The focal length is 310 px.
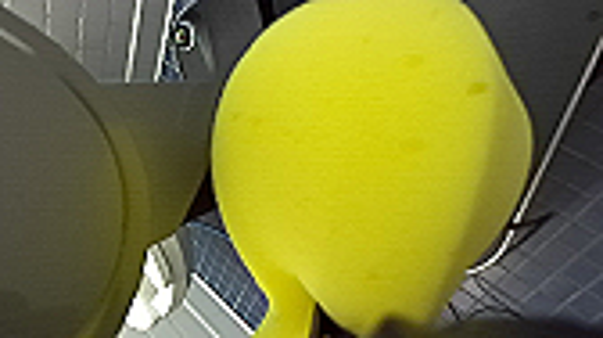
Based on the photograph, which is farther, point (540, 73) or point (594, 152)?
point (594, 152)

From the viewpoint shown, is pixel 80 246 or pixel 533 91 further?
pixel 533 91

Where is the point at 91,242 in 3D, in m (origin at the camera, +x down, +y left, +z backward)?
(0.021, 0.060, -0.093)

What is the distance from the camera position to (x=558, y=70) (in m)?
0.323

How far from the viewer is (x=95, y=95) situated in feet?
0.333

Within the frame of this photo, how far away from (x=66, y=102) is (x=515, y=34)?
40.6cm

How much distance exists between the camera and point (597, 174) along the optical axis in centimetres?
56.2

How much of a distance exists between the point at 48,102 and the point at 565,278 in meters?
0.849

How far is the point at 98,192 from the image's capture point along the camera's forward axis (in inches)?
3.81

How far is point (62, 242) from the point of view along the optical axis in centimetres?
8.8

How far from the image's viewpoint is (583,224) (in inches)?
23.19

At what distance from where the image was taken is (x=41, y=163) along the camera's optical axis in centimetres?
8.7

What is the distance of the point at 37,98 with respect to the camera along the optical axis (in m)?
0.089

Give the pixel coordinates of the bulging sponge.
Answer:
(367,152)

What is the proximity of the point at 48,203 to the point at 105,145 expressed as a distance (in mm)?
23

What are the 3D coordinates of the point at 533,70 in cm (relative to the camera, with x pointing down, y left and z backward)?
(-10.8, -25.6, -33.1)

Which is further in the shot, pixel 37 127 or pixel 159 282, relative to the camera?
pixel 159 282
